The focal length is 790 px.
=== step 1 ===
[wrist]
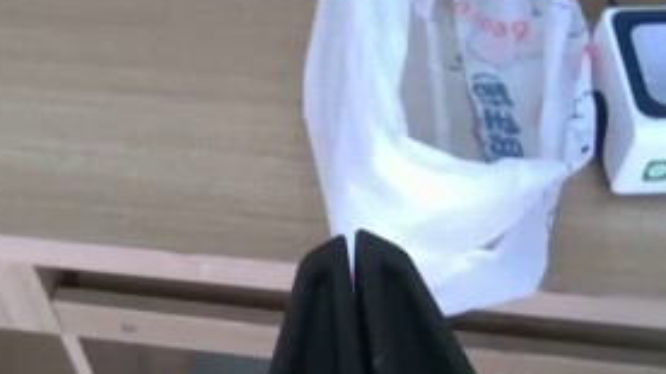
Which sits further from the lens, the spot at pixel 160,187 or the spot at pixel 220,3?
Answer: the spot at pixel 220,3
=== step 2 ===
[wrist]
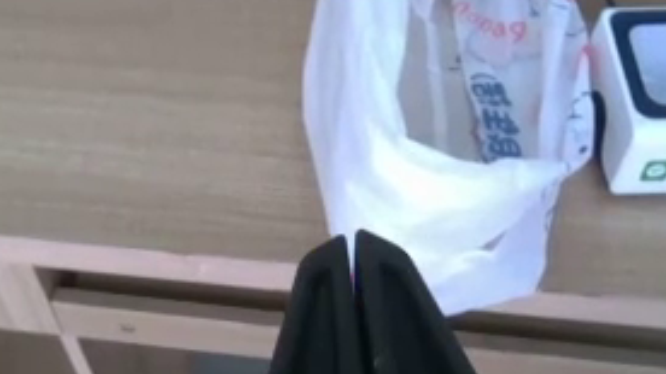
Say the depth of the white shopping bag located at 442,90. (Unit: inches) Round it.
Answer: 23 inches
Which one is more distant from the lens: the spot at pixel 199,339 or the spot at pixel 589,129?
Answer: the spot at pixel 199,339
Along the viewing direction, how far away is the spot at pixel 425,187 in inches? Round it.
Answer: 15 inches
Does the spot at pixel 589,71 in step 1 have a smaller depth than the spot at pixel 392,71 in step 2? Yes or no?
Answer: no
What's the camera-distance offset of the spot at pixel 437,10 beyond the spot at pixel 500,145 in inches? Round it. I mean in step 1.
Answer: 4 inches
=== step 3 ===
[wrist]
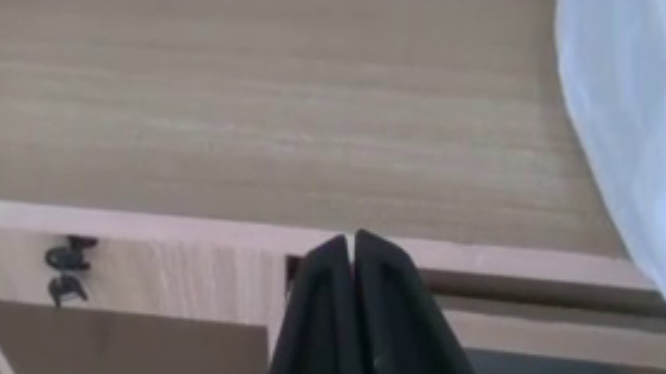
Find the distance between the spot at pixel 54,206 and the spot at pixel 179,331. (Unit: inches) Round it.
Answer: 25 inches
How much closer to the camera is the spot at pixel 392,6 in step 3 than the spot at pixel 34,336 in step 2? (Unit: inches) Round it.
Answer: 17 inches
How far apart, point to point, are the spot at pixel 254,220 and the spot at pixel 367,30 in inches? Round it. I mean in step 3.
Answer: 8 inches
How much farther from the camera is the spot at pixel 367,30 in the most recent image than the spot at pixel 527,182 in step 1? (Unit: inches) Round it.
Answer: 9 inches
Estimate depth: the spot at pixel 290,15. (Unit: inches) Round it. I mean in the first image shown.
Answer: 25 inches
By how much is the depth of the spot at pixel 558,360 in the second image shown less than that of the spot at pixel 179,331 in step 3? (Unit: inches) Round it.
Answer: 21 inches
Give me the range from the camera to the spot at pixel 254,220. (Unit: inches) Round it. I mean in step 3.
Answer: 19 inches
